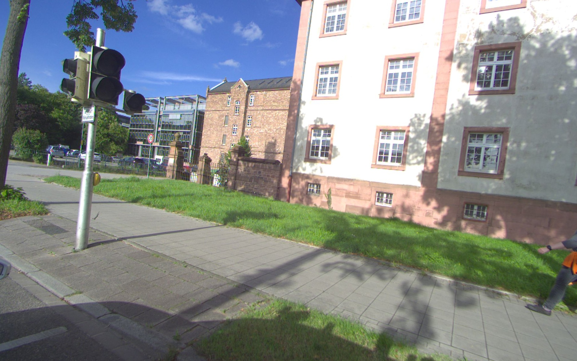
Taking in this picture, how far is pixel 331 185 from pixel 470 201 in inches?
247

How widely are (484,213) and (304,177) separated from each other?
8.47 m

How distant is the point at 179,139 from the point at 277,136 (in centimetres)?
3303

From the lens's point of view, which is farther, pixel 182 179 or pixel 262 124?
pixel 262 124

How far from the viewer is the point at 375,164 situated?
14502mm

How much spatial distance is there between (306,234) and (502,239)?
24.2ft

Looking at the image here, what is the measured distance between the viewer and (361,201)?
1476cm

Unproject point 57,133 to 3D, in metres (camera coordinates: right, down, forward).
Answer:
(-54.55, -12.54, 69.69)

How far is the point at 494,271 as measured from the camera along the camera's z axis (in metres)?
5.37

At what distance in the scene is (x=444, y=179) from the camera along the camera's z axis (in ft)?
42.5

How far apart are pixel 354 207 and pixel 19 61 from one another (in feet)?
42.5

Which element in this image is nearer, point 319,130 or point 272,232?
point 272,232

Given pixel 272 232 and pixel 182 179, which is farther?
pixel 182 179

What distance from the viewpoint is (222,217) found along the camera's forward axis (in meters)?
7.96

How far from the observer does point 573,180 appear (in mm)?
10852

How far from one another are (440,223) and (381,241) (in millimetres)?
7194

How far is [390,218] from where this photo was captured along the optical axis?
12.5 m

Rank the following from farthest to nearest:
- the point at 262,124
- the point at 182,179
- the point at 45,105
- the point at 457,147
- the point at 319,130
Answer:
the point at 45,105, the point at 262,124, the point at 182,179, the point at 319,130, the point at 457,147

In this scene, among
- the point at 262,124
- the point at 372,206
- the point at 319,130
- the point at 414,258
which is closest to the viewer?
the point at 414,258

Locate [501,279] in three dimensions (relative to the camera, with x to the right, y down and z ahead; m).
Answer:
(3.52, 1.45, 4.93)

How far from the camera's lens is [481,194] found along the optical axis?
40.1 ft

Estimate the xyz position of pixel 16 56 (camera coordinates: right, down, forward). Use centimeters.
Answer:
(-607, -281, 658)

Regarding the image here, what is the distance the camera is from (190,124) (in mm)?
66777
